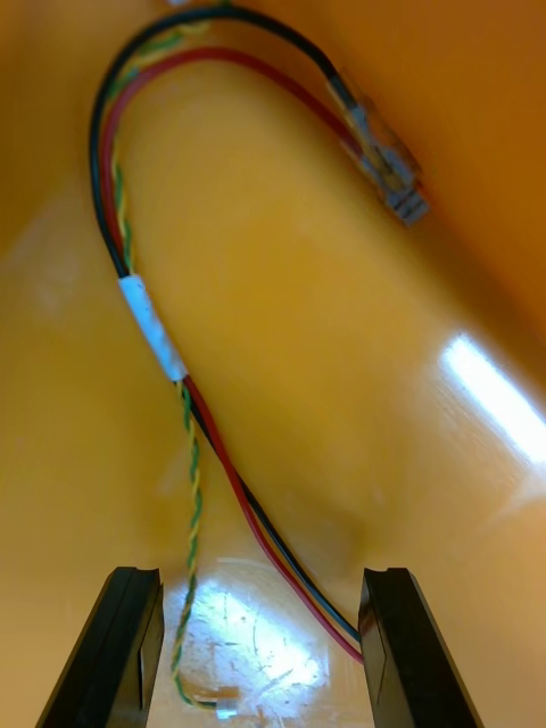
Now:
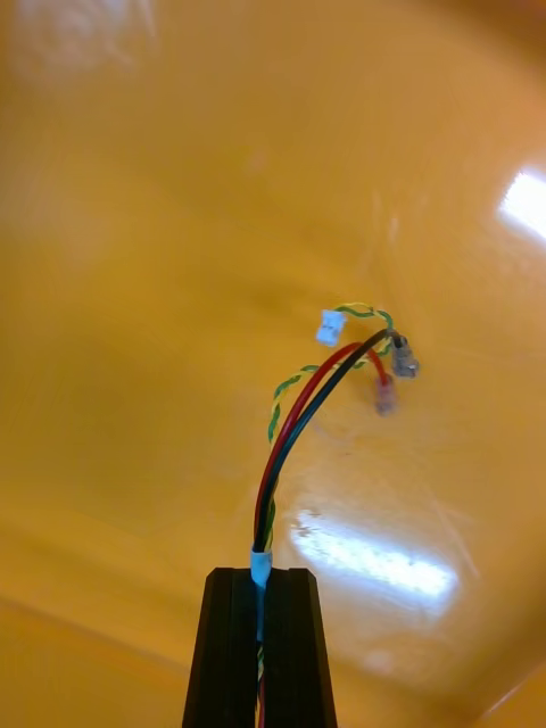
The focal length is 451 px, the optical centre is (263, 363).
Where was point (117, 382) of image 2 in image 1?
[42, 619]
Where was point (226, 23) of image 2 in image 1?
[308, 322]
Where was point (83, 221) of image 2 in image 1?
[67, 449]
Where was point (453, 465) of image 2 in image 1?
out of view
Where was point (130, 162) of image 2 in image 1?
[146, 411]
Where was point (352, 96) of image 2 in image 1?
[416, 434]
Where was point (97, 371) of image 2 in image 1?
[21, 600]
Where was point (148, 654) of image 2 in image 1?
out of view
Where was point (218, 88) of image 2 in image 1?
[276, 377]
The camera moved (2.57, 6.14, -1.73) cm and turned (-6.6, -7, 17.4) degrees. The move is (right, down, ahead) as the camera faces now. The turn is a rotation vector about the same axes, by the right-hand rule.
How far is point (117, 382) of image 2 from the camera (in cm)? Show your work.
Match in image 1: (42, 619)
Lens distortion: small
Without the rotation = (42, 619) rotated by (6.6, 7, -17.4) degrees = (186, 587)
Parallax in y = 587 - 382 = 205 px
Pixels from centre = 587 - 363 = 224 px
Depth = (focal length * move down - pixels from centre * move ahead) / parallax = (451 * 6.14 - 224 * (-1.73)) / 205 = (2769.14 - (-387.52)) / 205 = 3156.66 / 205 = 15.4 cm
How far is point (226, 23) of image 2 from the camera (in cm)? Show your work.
Match in image 1: (308, 322)
Lens distortion: too large to triangulate
Depth by eye ≈ 11.2 cm
